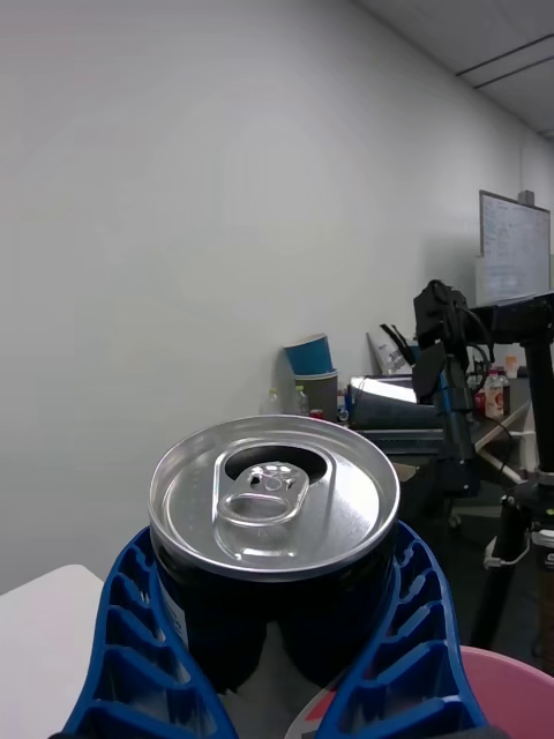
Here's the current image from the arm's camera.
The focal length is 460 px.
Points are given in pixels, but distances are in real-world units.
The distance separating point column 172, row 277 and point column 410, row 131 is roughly 6.8 ft.
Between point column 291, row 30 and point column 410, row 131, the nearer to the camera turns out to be point column 291, row 30.
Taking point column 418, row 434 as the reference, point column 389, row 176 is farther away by 2.9 ft.
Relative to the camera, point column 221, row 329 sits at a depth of 5.7 ft.
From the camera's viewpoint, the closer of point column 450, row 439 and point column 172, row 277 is point column 450, row 439.
